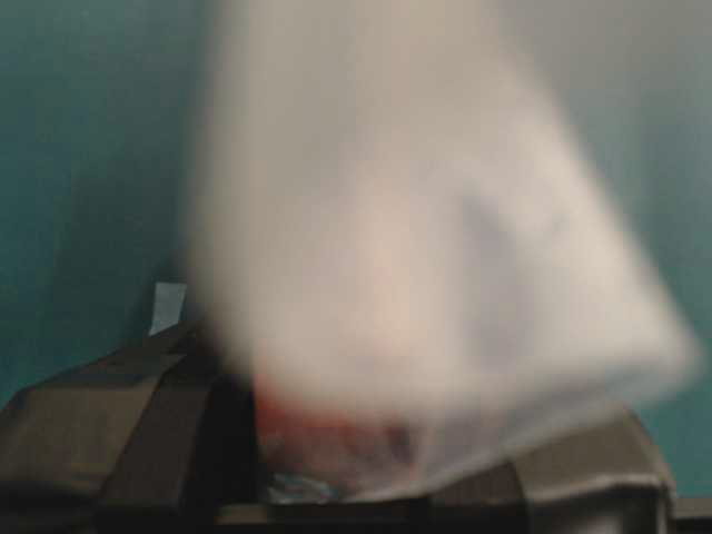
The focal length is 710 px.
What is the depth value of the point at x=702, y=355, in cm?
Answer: 15.5
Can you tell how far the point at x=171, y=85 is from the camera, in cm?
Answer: 17.8
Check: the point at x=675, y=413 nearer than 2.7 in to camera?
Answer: no
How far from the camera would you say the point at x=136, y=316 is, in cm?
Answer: 15.9
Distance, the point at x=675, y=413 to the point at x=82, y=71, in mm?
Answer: 162
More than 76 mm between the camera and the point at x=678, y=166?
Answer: yes
